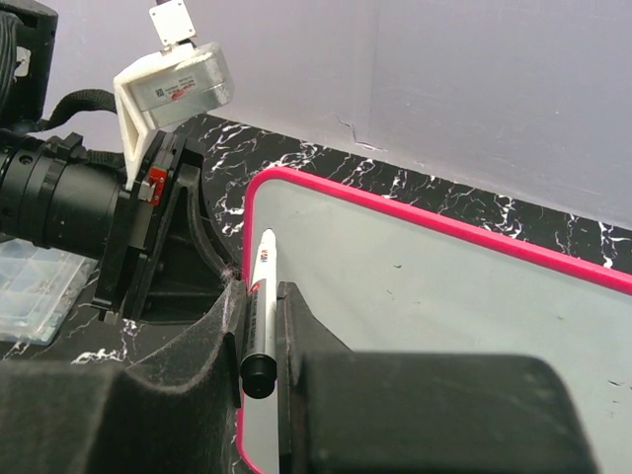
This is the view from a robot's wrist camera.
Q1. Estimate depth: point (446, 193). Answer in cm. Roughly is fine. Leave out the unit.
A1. 65

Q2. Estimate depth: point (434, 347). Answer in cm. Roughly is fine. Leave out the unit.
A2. 23

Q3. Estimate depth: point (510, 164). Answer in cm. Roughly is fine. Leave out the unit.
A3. 62

